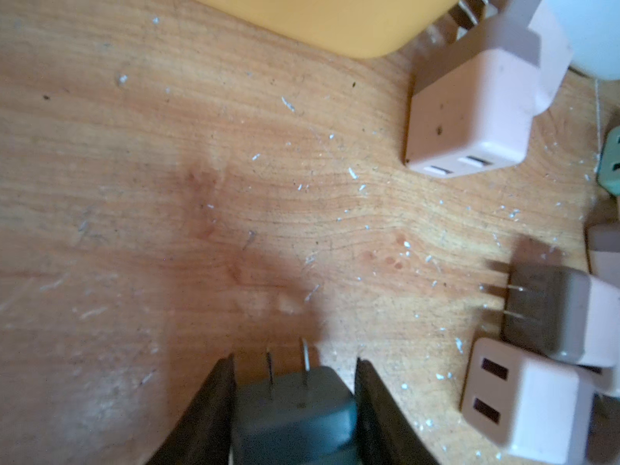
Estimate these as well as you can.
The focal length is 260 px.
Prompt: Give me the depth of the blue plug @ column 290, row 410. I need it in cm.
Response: It's 7.6 centimeters away.

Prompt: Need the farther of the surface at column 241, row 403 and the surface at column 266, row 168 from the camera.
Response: That would be the surface at column 266, row 168.

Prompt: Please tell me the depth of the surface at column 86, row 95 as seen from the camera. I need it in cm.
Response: Maybe 8.2 centimeters.

